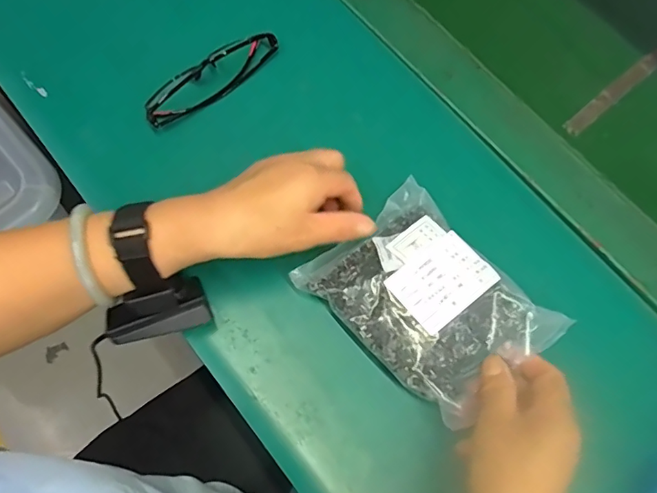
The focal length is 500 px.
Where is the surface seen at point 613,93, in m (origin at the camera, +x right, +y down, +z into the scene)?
(0.263, -0.141, 0.499)

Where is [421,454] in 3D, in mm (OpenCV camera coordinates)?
(66, 149, 362)

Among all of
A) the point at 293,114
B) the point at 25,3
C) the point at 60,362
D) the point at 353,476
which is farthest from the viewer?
the point at 60,362

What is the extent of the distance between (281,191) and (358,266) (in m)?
0.09

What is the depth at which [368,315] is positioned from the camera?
36.5 cm

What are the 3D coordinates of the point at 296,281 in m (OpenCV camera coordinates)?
(-0.025, 0.027, 0.381)

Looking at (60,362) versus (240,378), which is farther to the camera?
(60,362)

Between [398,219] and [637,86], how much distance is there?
0.920ft

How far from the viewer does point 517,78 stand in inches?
20.66

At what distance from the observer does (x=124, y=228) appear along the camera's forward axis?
30.6 cm

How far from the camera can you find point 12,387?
3.348ft

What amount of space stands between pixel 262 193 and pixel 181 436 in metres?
0.32

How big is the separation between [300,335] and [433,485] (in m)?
0.14

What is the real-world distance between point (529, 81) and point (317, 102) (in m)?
0.30

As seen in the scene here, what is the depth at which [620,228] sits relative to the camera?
438 mm

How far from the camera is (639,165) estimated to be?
0.48 m

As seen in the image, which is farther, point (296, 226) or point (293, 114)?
point (293, 114)

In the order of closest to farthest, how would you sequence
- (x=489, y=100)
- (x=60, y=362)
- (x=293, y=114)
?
(x=489, y=100), (x=293, y=114), (x=60, y=362)

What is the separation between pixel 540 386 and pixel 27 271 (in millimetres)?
331

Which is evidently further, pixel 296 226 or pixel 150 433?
pixel 150 433

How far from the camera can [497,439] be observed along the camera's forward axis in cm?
31.1

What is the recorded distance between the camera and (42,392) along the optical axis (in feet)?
3.45

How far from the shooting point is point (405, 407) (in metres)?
0.37
